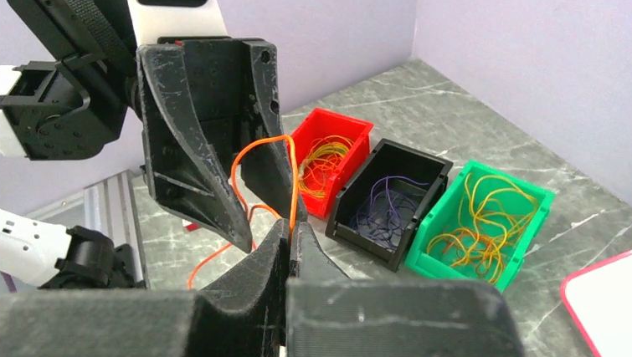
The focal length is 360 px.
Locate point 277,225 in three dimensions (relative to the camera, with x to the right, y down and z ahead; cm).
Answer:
(-1.5, 1.8, 13.7)

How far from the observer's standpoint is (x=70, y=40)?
0.807 feet

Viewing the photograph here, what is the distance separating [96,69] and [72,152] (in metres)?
0.073

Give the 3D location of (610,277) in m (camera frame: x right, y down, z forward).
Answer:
(0.350, 0.117, 0.432)

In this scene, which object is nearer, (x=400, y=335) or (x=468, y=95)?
(x=400, y=335)

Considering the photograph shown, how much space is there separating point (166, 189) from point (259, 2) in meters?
0.531

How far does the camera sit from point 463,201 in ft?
1.771

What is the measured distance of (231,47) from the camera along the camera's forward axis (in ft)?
0.749

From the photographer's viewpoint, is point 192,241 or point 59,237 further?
point 192,241

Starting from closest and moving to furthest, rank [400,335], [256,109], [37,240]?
[400,335] < [256,109] < [37,240]

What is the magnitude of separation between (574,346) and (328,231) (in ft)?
1.104

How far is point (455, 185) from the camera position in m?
0.516

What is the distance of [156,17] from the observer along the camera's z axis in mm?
219

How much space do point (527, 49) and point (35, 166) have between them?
0.902 metres

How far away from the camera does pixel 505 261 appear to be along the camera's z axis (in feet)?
1.635

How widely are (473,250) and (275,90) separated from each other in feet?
1.299

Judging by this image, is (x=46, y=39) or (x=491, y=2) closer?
(x=46, y=39)

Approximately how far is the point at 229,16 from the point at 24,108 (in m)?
0.456

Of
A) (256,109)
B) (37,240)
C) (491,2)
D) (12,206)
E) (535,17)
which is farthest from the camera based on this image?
(12,206)

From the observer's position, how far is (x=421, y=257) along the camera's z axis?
1.605ft

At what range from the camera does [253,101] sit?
23.5 cm

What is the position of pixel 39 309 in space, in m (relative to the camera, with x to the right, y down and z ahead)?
(-0.025, 0.012, 0.032)

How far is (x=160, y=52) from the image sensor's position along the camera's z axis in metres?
0.195
